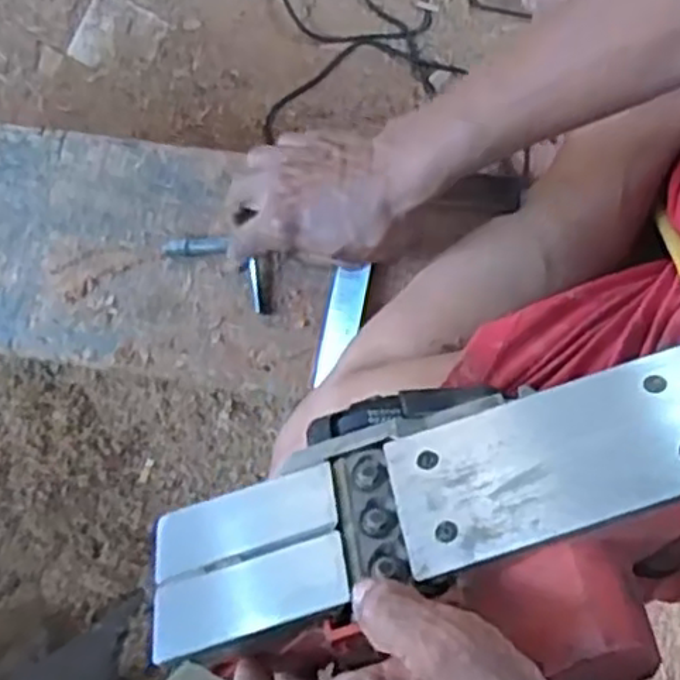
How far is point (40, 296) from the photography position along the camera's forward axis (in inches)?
26.08

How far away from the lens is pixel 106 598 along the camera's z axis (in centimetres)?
106.1

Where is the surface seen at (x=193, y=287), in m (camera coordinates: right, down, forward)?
(-0.108, -0.041, 0.644)

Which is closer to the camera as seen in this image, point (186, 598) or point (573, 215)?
point (186, 598)

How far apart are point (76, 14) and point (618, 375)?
1.199m

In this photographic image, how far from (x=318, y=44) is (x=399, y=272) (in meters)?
0.784

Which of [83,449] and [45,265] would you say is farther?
[83,449]

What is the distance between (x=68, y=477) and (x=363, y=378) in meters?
0.734

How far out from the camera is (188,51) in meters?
1.307

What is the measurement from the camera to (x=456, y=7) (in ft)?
4.112

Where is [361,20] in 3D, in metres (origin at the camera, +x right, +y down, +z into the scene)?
(0.035, -0.495, 1.271)

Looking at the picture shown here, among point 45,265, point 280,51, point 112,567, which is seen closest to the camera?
point 45,265

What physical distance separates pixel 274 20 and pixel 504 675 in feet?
3.801

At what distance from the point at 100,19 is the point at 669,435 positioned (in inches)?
47.79

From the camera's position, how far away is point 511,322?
0.497 meters

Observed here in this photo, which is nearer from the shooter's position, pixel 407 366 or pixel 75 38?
pixel 407 366

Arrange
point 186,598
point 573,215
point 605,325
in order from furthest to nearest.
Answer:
1. point 573,215
2. point 605,325
3. point 186,598

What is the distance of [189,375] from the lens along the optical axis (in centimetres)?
64.7

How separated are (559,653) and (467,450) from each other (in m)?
0.099

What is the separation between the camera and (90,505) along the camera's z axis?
3.744ft

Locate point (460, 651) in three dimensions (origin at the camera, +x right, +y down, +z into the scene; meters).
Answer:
(0.046, 0.115, 0.321)

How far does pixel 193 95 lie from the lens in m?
1.320

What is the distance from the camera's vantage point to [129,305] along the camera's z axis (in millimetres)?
652
